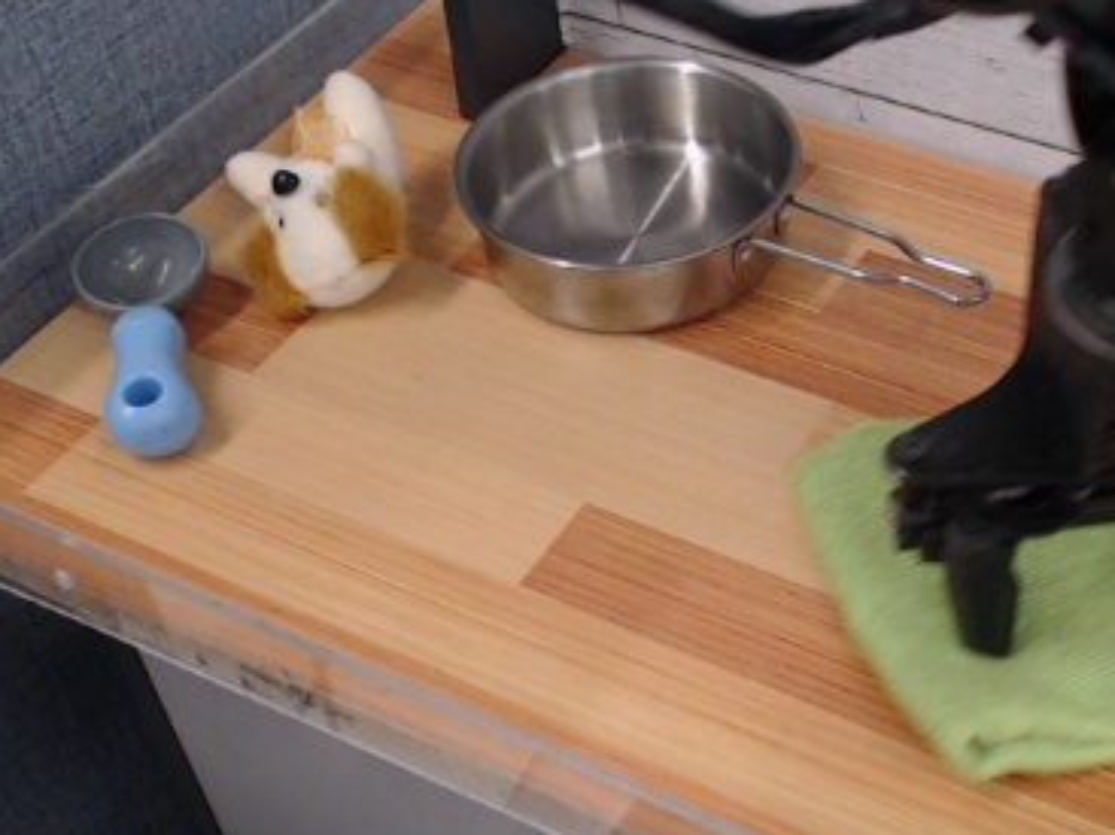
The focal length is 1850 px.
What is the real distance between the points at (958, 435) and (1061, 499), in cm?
2.9
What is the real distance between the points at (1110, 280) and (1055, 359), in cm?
4.0
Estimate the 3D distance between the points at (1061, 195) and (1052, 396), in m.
0.045
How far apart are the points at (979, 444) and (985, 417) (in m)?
0.007
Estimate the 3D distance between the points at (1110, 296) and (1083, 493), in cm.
6.5
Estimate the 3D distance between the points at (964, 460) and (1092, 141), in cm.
8.2
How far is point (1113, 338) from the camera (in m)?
0.344
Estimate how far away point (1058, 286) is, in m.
0.352
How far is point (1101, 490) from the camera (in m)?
0.400
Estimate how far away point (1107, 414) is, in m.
0.366
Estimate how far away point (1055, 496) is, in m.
0.400
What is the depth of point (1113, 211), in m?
0.332
